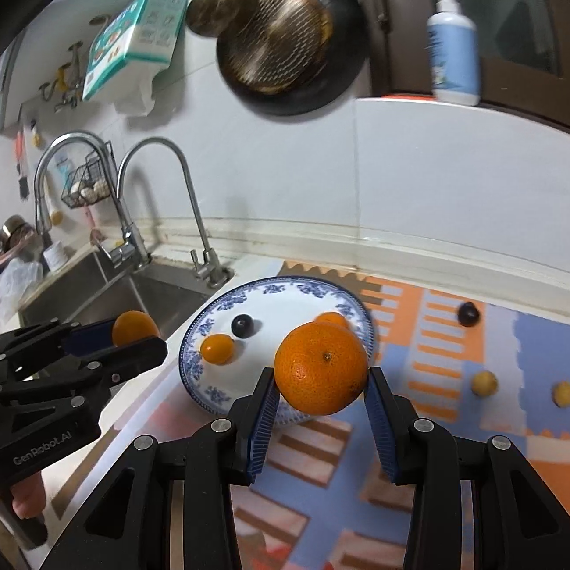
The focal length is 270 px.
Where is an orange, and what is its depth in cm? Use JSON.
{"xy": [321, 363], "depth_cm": 9.9}
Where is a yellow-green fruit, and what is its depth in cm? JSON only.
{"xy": [484, 382], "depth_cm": 20.4}
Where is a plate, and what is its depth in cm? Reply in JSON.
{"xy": [279, 303], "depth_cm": 34.1}
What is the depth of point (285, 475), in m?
0.18
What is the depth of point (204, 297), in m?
0.41
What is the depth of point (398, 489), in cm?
16.1
